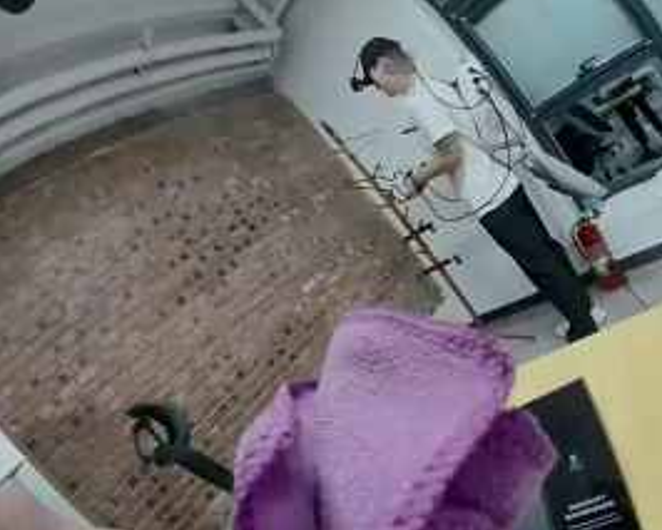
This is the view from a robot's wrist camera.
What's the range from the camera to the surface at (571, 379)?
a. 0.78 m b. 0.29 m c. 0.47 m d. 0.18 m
c

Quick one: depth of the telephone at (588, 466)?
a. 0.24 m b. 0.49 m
a

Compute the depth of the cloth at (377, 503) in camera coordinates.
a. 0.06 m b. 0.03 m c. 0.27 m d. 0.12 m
a

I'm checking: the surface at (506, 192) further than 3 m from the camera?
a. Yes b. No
b

